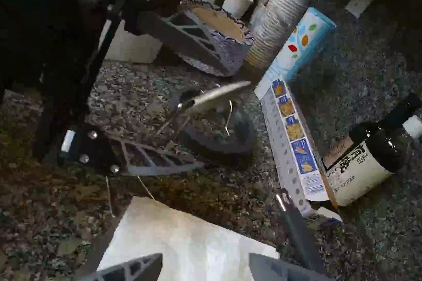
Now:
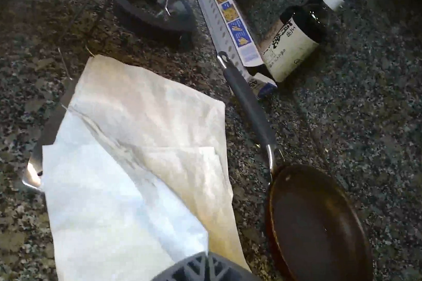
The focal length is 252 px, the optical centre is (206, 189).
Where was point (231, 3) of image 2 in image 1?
[297, 118]
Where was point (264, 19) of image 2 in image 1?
[330, 124]
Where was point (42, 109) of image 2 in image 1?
[75, 252]
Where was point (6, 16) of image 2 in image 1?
hidden
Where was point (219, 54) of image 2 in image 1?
[279, 192]
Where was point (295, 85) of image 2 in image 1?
[362, 204]
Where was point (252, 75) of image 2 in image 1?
[314, 209]
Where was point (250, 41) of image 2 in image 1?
[314, 168]
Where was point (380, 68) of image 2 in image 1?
out of view
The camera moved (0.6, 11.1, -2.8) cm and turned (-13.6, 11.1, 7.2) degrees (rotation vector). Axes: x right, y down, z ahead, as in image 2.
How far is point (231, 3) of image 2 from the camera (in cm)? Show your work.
In image 1: (297, 118)
Lens distortion: too large to triangulate
Depth by eye ≈ 43.7 cm
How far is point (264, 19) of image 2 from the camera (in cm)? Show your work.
In image 1: (330, 124)
Lens distortion: too large to triangulate
Depth by eye ≈ 59.6 cm
